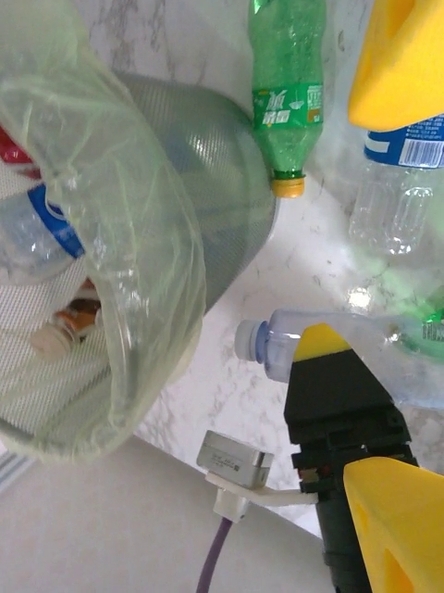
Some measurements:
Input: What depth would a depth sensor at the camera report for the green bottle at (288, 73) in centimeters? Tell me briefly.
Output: Around 28.5cm.
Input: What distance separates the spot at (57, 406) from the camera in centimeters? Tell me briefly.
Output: 28.6cm from the camera.
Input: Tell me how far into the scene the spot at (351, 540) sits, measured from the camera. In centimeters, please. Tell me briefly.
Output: Estimated at 18.9cm.
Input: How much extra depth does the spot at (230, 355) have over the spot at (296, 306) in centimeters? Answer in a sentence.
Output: It's 8.4cm deeper.
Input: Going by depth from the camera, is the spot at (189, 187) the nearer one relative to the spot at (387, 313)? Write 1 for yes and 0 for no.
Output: 1
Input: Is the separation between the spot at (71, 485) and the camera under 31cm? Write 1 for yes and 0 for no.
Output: 0
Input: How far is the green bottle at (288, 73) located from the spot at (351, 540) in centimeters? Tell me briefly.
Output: About 31.9cm, straight-line.
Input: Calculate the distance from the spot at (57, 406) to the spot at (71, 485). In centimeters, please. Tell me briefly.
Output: Around 55.2cm, point to point.
